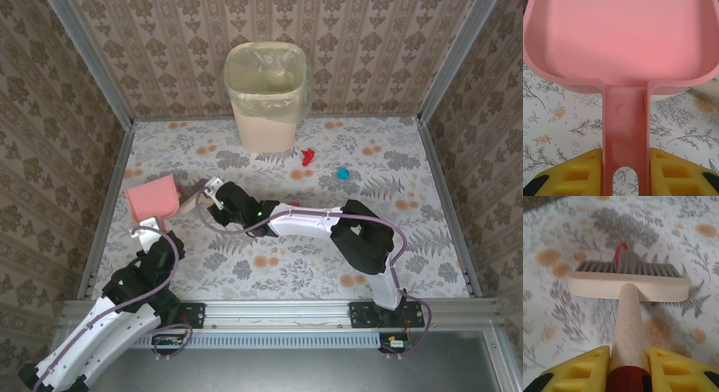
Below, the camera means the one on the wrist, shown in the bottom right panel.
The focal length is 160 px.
<question>Measure the red paper scrap located at (x=618, y=254) to the point at (x=606, y=221), straight line.
[1] 38 millimeters
[2] 65 millimeters
[3] 22 millimeters
[4] 113 millimeters</question>
<answer>4</answer>
<question>The red paper scrap located at (x=618, y=254): more than 100 millimeters from the lens or not?
[1] Yes
[2] No</question>
<answer>1</answer>
<question>what's the real distance the point at (x=611, y=277) to the point at (x=661, y=328)
[1] 96 millimeters
[2] 47 millimeters</question>
<answer>1</answer>
<question>please estimate depth for the point at (x=540, y=214)
[1] 505 millimeters
[2] 230 millimeters
[3] 156 millimeters
[4] 341 millimeters</question>
<answer>4</answer>
<question>I need to know if the point at (x=667, y=359) is closer than 100 millimeters to the camera.
[1] No
[2] Yes</question>
<answer>2</answer>
<question>Where along the depth axis is the point at (x=606, y=221), counting from the camera?
[1] 180 millimeters
[2] 326 millimeters</question>
<answer>2</answer>
<question>Depth reading at the point at (x=524, y=211)?
[1] 403 millimeters
[2] 886 millimeters</question>
<answer>1</answer>
